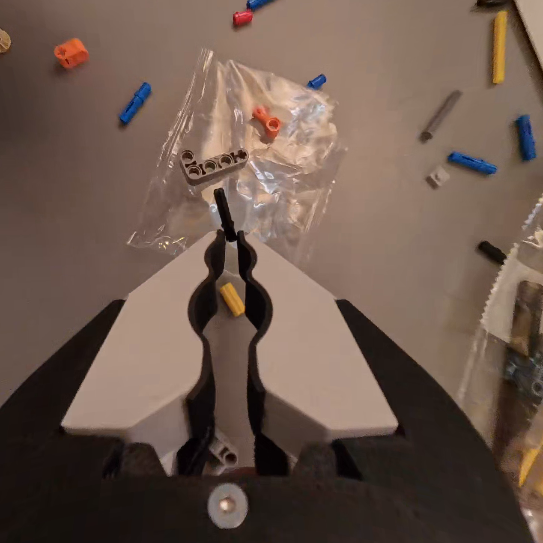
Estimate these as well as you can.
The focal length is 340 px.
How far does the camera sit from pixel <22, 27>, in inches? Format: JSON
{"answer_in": 6.7}
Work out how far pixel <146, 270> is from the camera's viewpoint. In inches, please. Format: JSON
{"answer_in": 6.7}
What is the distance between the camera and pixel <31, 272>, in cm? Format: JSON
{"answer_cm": 16.2}
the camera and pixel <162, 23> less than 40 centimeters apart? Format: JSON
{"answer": true}
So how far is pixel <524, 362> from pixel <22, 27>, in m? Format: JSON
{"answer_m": 0.308}
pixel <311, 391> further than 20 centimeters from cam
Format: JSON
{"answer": false}
